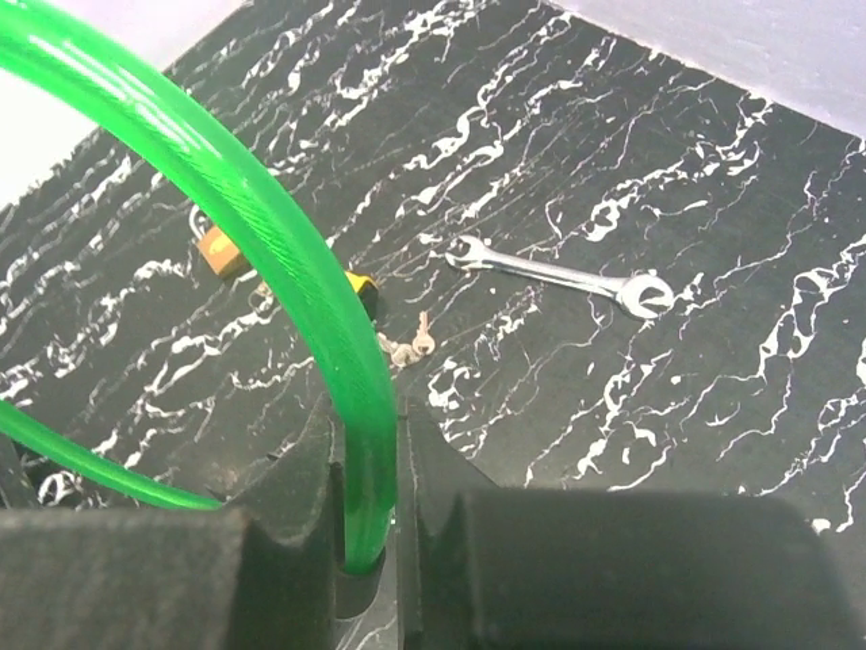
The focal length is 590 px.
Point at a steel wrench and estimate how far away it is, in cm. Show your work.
Pixel: (640, 290)
Edges: (448, 254), (672, 301)
Apparent size = √((672 - 448)² + (301 - 254)²) = 229 px
Physical size ≈ 18.3 cm
Distance = focal length · physical size / apparent size = 590 · 18.3 / 229 = 47.1 cm
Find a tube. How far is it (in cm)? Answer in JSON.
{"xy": [15, 33], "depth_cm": 9.1}
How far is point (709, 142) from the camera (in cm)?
49.9
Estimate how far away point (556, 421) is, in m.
0.435
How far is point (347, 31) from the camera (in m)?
0.681
